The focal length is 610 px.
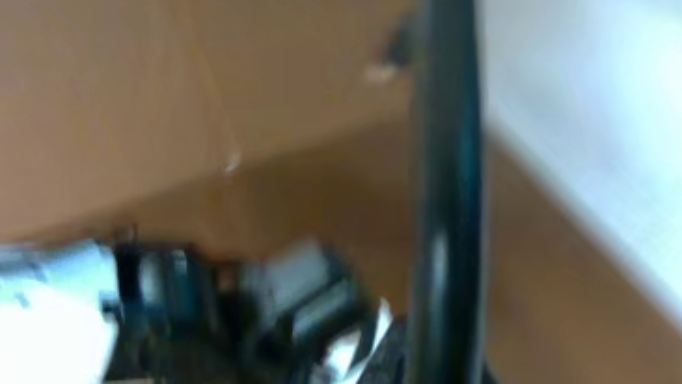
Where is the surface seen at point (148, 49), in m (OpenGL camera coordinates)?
(-0.263, 0.200, -0.875)

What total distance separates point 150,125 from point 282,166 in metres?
0.210

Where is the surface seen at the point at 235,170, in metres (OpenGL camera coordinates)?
(-0.168, 0.038, -1.035)

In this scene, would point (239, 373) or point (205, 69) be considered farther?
point (205, 69)

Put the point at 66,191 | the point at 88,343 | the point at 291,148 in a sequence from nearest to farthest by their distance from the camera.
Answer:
the point at 88,343 < the point at 66,191 < the point at 291,148

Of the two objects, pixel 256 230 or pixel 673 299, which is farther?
pixel 256 230

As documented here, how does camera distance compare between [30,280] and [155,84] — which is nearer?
[30,280]

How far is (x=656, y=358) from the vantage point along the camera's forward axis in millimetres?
649

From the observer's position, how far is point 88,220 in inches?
39.34

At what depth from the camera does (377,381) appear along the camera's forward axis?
0.076m

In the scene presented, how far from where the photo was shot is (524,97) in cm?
88.1

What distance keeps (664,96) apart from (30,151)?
2.741ft

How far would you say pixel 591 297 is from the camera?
723 mm

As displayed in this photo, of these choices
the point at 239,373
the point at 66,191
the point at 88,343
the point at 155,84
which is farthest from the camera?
the point at 66,191

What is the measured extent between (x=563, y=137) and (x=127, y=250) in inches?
24.15

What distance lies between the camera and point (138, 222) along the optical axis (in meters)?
0.980

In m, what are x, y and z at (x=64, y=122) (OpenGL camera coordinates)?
(-0.380, 0.100, -0.904)

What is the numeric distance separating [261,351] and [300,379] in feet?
0.143

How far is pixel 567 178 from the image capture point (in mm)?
833

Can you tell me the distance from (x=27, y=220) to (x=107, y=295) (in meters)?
0.706

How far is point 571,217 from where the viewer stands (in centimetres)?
82.8

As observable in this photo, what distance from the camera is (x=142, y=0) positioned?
32.67 inches

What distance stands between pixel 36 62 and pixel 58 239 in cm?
27.4
